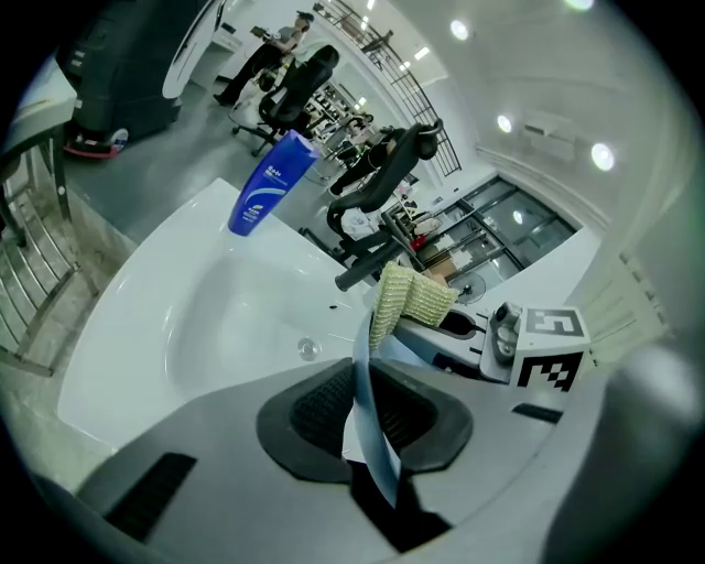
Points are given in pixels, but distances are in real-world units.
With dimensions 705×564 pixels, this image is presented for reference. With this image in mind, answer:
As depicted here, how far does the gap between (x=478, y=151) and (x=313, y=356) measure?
752.0cm

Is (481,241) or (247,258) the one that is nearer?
(247,258)

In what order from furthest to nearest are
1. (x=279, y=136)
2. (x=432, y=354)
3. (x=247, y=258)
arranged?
(x=279, y=136) → (x=247, y=258) → (x=432, y=354)

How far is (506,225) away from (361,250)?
5.037 m

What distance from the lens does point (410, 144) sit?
66.5 centimetres

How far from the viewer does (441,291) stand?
0.542ft

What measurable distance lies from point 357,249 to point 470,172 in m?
6.506

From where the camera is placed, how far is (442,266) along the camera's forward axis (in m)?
4.228

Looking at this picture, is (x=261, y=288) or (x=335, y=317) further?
(x=335, y=317)

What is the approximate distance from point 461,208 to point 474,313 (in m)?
5.990

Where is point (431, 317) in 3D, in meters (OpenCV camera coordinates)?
(0.084, 0.043, 0.176)

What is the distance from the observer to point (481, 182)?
4262mm

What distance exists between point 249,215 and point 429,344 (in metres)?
0.288

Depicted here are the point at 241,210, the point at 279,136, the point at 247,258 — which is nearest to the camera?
the point at 241,210

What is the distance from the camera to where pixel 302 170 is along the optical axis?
0.622 feet

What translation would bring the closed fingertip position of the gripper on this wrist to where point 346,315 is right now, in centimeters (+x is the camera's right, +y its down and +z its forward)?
(-3.2, 3.5, 29.4)

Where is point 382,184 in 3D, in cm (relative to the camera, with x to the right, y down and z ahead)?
(13.0, -47.0, 75.1)

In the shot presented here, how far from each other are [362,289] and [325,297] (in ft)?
0.486

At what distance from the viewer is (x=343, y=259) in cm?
113.3

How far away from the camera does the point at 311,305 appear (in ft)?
1.130

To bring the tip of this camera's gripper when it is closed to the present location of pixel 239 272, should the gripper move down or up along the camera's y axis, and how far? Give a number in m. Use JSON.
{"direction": "up", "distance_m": 0.065}

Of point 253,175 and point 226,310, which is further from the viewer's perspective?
point 226,310

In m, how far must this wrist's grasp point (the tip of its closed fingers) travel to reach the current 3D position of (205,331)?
0.218

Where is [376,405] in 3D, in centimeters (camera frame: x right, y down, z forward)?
(1.3, 8.3, 9.3)

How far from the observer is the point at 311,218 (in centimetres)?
149.5

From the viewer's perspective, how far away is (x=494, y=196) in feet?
13.192

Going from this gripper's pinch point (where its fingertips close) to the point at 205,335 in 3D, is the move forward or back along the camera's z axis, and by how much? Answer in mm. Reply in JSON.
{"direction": "forward", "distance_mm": 61}
